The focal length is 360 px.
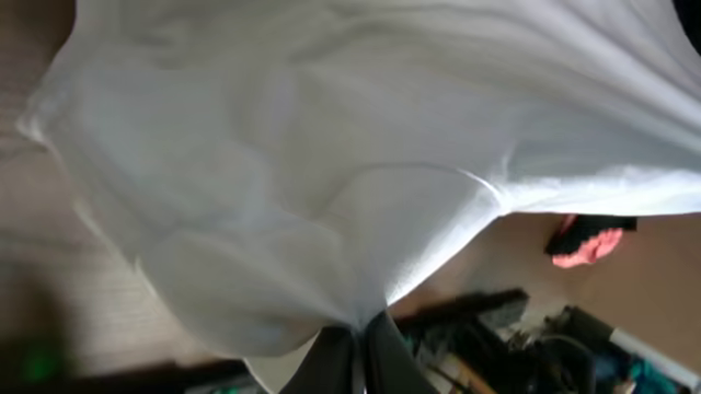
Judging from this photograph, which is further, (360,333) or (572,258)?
(572,258)

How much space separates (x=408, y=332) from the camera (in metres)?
0.47

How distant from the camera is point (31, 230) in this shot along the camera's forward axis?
0.22m

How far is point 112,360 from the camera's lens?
279 mm

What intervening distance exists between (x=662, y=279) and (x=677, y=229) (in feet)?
0.39

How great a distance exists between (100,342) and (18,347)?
0.05m

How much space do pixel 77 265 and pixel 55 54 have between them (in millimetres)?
136

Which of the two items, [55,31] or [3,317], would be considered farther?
[3,317]

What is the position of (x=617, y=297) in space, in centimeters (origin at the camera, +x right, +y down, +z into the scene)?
(64.8, 24.5, 86.3)

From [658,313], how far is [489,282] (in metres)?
0.51

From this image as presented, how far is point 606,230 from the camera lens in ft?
2.51

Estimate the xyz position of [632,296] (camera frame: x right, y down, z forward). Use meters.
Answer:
(0.665, 0.235, 0.837)

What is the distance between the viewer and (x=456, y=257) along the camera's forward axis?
1.650 feet

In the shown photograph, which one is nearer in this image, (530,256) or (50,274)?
(50,274)

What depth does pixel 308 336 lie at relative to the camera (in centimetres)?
10.3

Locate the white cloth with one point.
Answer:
(328, 164)

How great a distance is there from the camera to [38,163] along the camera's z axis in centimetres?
20.7

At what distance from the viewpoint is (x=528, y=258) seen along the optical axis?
64.3cm
